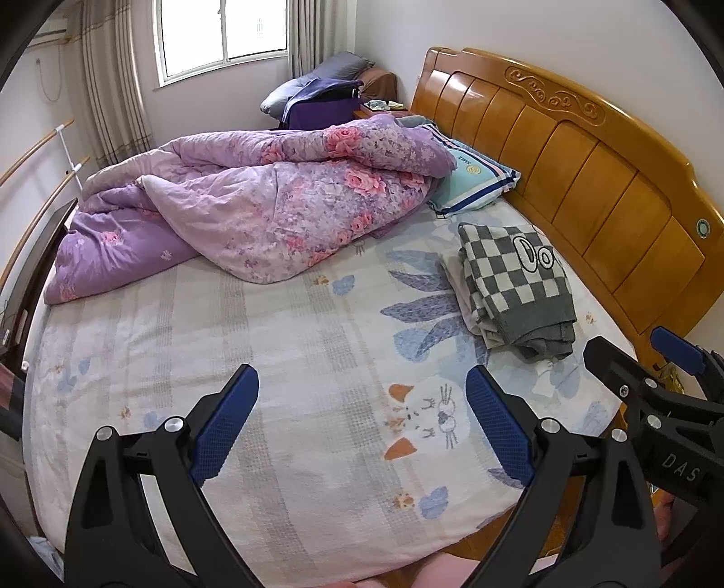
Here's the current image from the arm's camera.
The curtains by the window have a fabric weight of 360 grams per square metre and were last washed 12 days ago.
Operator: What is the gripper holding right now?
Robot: Nothing
Operator: I want to know how far the surface at column 298, row 258 is from the camera. I need it in cm. Leave out the unit.
Robot: 69.7
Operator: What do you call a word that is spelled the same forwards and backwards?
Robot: A palindrome
Operator: Is the surface at column 360, row 235 set back farther from the camera than the surface at column 269, row 497? Return a boolean.
Robot: true
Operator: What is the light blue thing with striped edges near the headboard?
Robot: It looks like a pillow.
Operator: What depth would a depth sensor at the camera report for the purple quilt @ column 254, row 213 in cm? Leave out the unit.
Robot: 71.4
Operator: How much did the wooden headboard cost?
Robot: I can't tell the headboard's price from a photo.
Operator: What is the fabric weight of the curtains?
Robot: The curtains have a fabric weight of 360 grams per square metre.
Operator: Camera distance of the bed @ column 281, row 344 in cm? Leave out the unit.
Robot: 59.3
